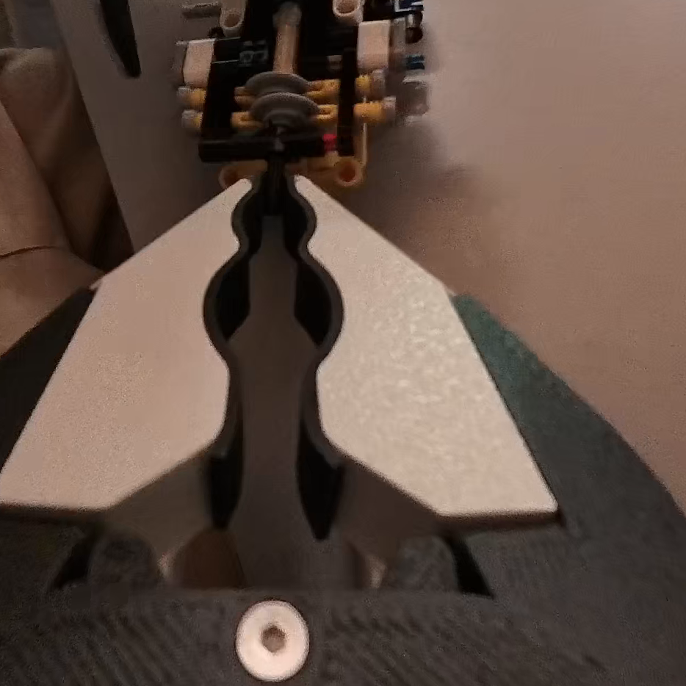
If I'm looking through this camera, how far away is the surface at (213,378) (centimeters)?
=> That's 8.0 cm.
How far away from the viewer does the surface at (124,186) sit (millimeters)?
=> About 190 mm.
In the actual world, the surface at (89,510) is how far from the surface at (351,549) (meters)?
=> Approximately 0.096 m.
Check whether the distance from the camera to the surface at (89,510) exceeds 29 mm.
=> yes
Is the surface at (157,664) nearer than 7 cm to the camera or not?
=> yes
